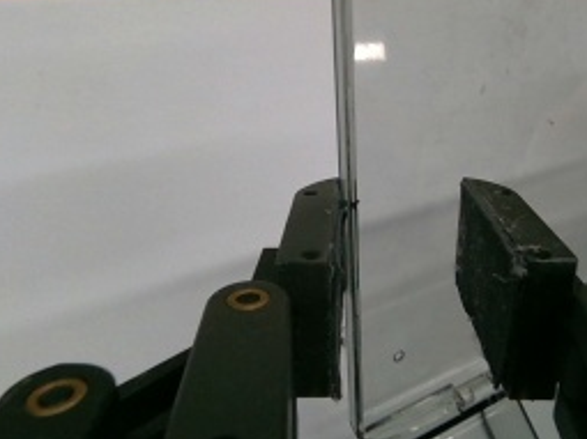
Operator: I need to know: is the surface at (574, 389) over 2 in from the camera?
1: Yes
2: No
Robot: 1
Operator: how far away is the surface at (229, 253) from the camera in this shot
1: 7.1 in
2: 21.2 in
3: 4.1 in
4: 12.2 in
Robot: 1
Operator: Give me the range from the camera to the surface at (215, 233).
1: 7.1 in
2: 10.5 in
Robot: 1
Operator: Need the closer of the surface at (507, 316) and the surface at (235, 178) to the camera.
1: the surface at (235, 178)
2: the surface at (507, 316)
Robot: 2
